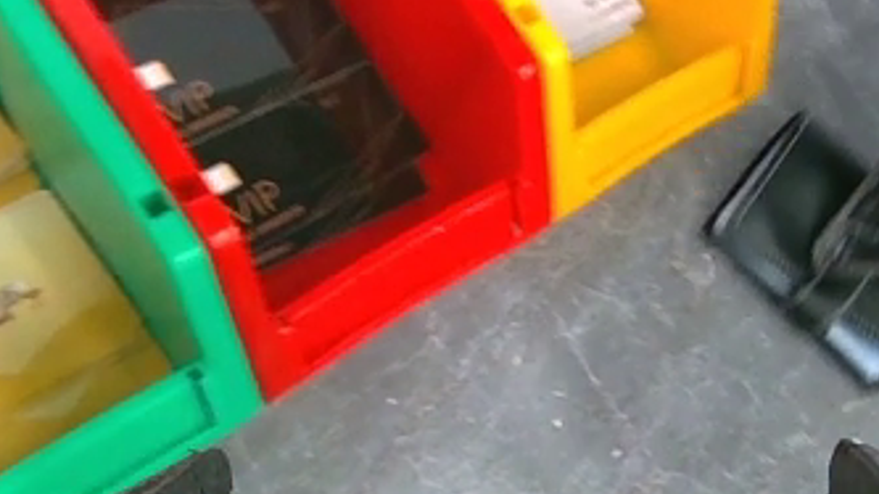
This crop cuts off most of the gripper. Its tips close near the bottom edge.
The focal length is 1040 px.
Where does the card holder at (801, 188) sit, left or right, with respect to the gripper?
Right
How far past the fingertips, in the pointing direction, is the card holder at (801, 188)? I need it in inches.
About 9.9 in
